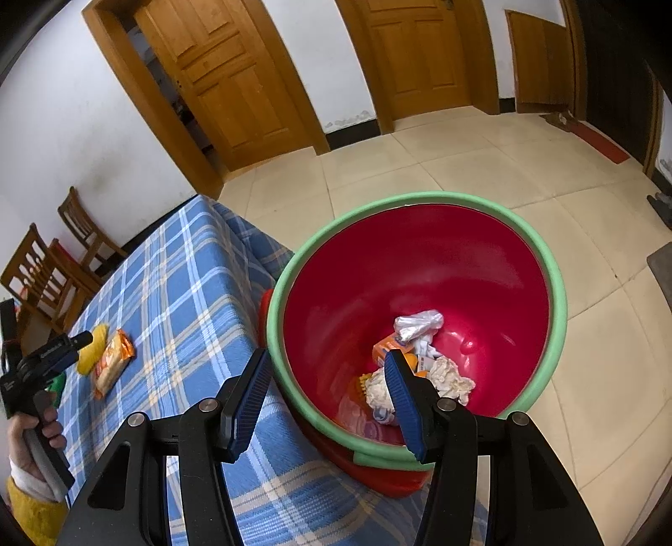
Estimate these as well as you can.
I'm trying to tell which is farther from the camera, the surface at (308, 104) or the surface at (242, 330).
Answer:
the surface at (308, 104)
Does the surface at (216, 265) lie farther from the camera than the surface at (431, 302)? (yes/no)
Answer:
no
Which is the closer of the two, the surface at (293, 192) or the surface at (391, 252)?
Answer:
the surface at (391, 252)
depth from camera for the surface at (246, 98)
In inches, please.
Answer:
54.0 inches
